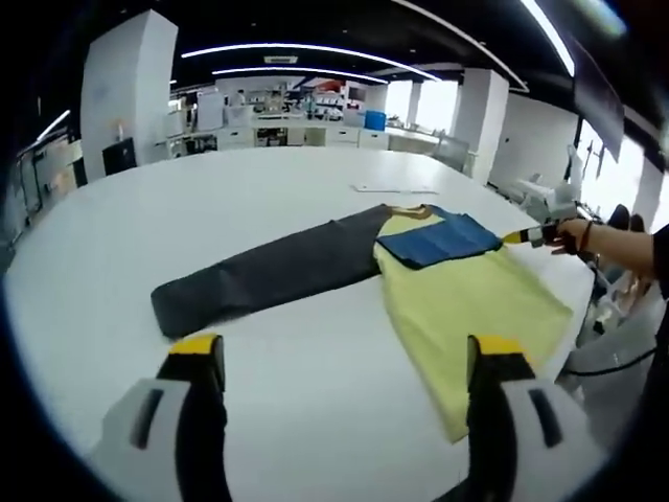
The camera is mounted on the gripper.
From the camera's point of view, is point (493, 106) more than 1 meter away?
Yes.
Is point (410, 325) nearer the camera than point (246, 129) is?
Yes.
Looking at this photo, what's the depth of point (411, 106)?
Approximately 5.40 meters.
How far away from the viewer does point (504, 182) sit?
3.99 meters or so.
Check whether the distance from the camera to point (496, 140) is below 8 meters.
Yes.
